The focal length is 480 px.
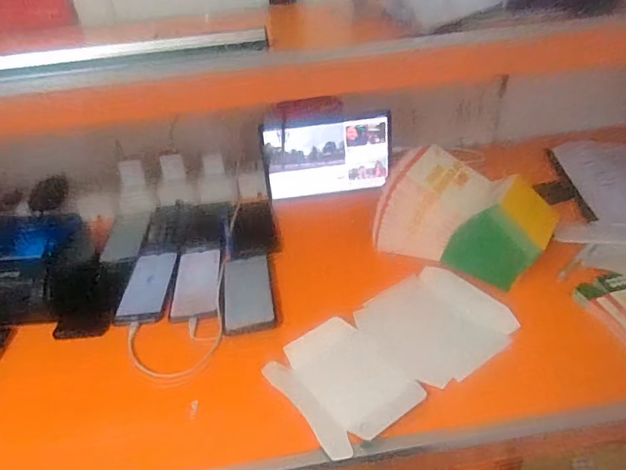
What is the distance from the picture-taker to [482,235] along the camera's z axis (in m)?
0.639

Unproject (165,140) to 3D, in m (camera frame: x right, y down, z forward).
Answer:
(-0.285, -0.182, 0.925)

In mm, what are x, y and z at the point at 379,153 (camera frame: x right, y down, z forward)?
(126, -154, 906)

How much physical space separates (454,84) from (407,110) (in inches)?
4.39

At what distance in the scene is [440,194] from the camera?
69.2cm

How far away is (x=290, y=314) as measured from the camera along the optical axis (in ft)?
2.680

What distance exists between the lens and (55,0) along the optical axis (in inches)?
32.01

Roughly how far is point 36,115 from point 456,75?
83.3 centimetres

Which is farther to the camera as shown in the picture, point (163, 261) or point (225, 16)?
point (225, 16)

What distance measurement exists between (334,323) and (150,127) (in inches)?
21.56

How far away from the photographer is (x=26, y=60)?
852mm

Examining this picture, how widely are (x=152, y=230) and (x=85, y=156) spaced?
0.683ft

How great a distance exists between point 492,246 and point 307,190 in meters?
0.420

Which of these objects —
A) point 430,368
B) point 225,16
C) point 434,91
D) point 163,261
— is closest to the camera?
point 430,368

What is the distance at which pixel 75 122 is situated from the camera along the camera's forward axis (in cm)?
91.1

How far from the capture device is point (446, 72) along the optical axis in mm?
1010

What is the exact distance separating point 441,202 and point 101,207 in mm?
647

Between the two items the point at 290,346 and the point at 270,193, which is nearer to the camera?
the point at 290,346

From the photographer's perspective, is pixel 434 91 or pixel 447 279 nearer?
pixel 447 279

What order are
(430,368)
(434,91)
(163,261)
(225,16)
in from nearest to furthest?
1. (430,368)
2. (163,261)
3. (225,16)
4. (434,91)

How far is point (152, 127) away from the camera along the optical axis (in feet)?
3.052

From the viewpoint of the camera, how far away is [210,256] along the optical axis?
822mm

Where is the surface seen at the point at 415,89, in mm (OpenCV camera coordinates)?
(218, -310, 1019)
